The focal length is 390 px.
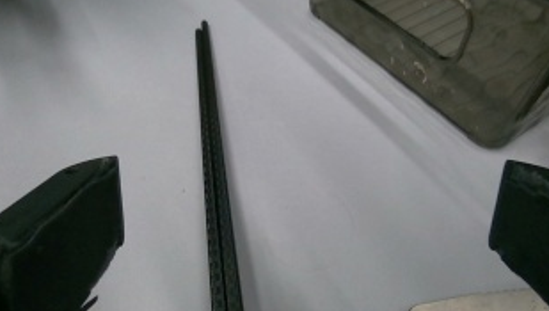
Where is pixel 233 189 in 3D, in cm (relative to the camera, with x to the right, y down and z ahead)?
(-1.9, 1.6, 18.1)

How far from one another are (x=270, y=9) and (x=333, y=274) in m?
0.186

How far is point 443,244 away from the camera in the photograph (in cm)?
15.9

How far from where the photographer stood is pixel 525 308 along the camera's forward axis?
0.468 feet

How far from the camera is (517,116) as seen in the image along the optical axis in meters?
0.165

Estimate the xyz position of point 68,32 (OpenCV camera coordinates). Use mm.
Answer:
(-146, -87, 265)

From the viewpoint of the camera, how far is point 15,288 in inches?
2.09

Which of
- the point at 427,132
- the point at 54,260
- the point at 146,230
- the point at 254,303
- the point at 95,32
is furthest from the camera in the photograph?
the point at 95,32

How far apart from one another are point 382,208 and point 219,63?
0.431ft

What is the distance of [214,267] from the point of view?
0.155 m

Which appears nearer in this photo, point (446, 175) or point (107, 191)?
point (107, 191)

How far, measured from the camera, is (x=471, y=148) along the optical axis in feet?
0.611

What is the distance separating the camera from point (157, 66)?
238 millimetres

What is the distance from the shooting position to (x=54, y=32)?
10.52 inches

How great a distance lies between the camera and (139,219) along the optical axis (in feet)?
0.575

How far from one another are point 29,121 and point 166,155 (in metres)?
0.090

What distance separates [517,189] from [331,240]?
89 mm

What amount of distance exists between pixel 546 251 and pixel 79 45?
0.902 ft

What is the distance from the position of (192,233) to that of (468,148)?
135 millimetres

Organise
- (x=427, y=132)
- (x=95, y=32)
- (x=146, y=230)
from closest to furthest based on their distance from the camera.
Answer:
1. (x=146, y=230)
2. (x=427, y=132)
3. (x=95, y=32)

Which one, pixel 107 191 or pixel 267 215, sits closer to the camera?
pixel 107 191

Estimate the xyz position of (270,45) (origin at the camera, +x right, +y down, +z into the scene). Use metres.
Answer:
(-0.002, -0.070, 0.242)

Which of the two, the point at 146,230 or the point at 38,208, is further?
the point at 146,230
